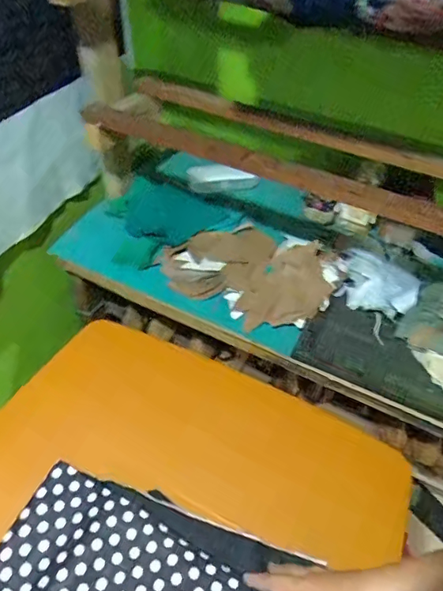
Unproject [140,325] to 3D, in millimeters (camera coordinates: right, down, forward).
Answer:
(-177, 62, 1062)

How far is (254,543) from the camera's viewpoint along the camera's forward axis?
0.52m

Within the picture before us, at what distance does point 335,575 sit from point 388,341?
0.44m

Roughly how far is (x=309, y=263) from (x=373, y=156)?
0.725 ft

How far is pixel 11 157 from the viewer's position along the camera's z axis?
841 mm

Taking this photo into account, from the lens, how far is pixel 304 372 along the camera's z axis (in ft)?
2.64

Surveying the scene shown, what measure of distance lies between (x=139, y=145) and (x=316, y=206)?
0.40m

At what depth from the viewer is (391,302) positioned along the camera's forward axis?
32.29 inches

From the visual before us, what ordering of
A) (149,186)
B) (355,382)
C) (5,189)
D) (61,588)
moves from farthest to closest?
(149,186), (5,189), (355,382), (61,588)

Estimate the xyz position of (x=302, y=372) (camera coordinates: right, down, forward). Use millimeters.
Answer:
(134, 125, 807)

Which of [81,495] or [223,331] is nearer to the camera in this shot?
[81,495]

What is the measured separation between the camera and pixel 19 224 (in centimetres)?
92.9

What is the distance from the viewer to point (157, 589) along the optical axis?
1.576ft

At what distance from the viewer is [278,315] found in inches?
32.90

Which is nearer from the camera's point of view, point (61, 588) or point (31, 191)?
point (61, 588)

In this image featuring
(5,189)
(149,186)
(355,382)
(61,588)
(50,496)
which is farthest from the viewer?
(149,186)

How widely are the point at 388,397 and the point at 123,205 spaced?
62.3 cm

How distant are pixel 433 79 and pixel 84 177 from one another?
0.69 m

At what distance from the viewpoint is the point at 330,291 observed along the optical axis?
0.85 metres

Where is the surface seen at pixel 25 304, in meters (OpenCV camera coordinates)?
(-0.409, 0.017, 1.018)

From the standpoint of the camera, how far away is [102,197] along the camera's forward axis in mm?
1031

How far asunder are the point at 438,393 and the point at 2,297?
82.0 cm

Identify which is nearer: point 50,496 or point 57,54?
point 50,496
